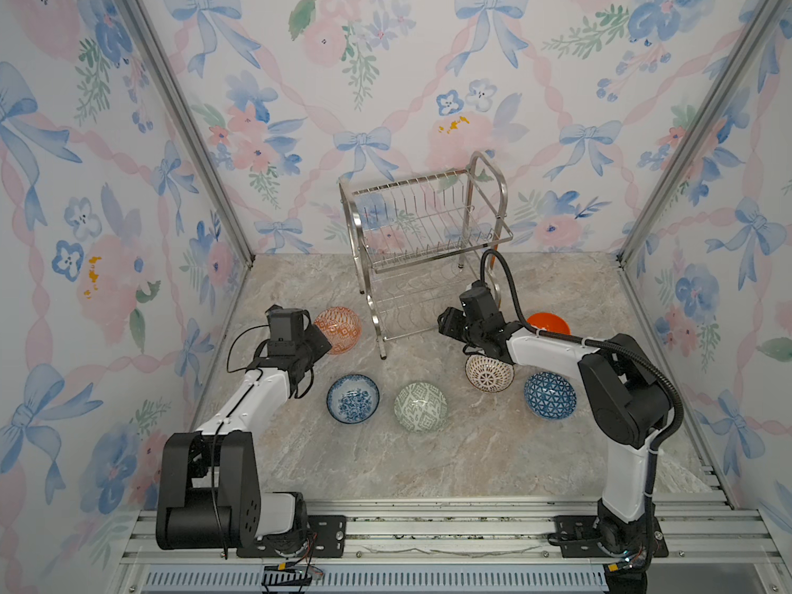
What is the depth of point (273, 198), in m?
1.103
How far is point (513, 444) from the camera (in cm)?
87.0
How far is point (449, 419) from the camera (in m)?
0.905
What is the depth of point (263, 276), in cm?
118.8
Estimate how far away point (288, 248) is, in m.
1.241
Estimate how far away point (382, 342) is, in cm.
94.1
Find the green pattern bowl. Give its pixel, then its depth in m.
(425, 412), 0.905 m
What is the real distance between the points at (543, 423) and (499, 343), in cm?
29.7
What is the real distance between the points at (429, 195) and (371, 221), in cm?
18.7
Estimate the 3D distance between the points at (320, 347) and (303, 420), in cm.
20.2
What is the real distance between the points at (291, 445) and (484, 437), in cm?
42.9
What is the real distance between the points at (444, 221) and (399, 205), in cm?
13.8
